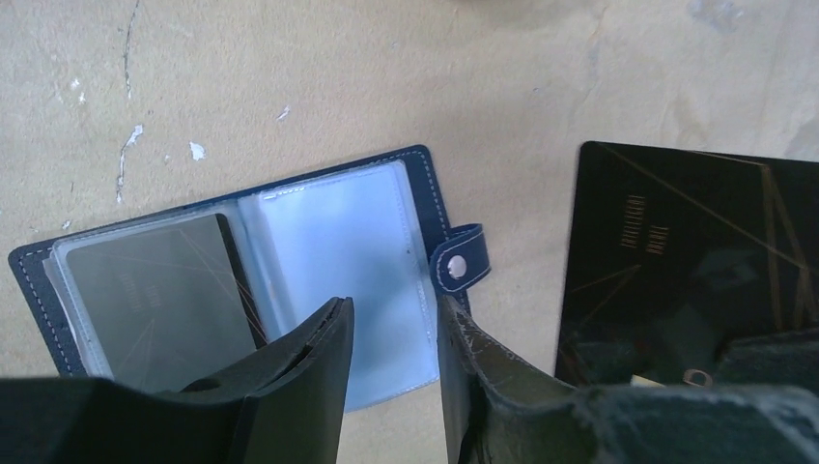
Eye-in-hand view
How far away from the viewer does the grey credit card located at [160, 280] sit, in cm? 15.2 cm
The grey credit card located at [160, 280] is on the left or the right of the end effector? left
